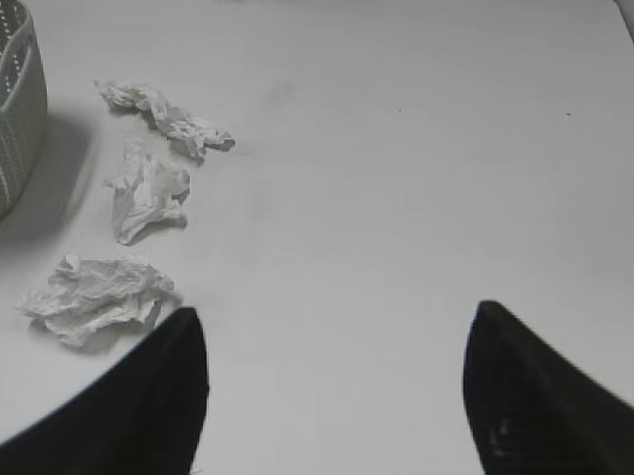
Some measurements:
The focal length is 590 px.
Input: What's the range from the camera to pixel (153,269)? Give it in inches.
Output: 14.0
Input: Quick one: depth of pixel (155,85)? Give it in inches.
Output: 19.5
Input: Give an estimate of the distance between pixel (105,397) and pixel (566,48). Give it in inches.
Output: 22.3
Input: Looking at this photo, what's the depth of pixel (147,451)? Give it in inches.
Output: 3.5
